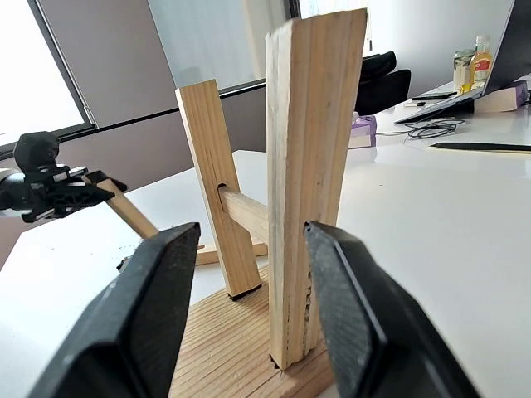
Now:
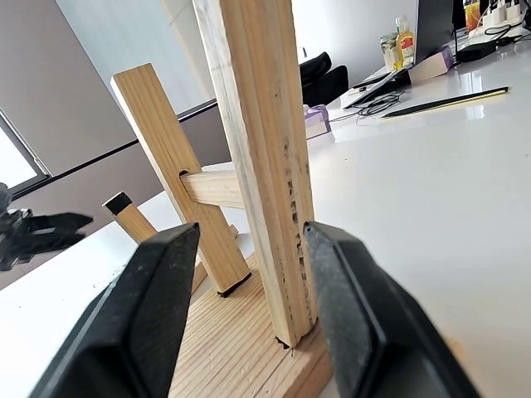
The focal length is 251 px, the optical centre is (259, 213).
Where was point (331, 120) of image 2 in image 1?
[378, 133]
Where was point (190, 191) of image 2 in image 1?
[224, 204]
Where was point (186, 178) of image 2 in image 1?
[223, 193]
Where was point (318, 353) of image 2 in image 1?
[303, 382]
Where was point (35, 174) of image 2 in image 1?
[82, 121]
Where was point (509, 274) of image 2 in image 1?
[499, 360]
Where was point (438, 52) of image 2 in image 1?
[512, 87]
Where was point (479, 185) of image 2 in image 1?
[505, 257]
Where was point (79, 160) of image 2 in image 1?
[126, 116]
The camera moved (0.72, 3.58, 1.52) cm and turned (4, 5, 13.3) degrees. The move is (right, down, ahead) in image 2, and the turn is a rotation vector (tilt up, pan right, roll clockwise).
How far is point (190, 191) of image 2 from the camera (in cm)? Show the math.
In image 1: (224, 204)
Lens distortion: small
With the camera's turn undone = (224, 204) rotated by (-4, -5, -13.3) degrees = (202, 232)
Parallax in y = 232 - 191 = 41 px
Pixels from centre = 232 - 213 = 19 px
Depth = (focal length * move down - pixels from centre * move ahead) / parallax = (251 * 3.58 - 19 * 1.52) / 41 = (898.58 - 28.88) / 41 = 869.7 / 41 = 21.2 cm
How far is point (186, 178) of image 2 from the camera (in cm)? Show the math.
In image 1: (223, 193)
Lens distortion: small
With the camera's turn undone = (223, 193) rotated by (-4, -5, -13.3) degrees = (199, 222)
Parallax in y = 222 - 178 = 44 px
Pixels from centre = 222 - 213 = 9 px
Depth = (focal length * move down - pixels from centre * move ahead) / parallax = (251 * 3.58 - 9 * 1.52) / 44 = (898.58 - 13.68) / 44 = 884.9 / 44 = 20.1 cm
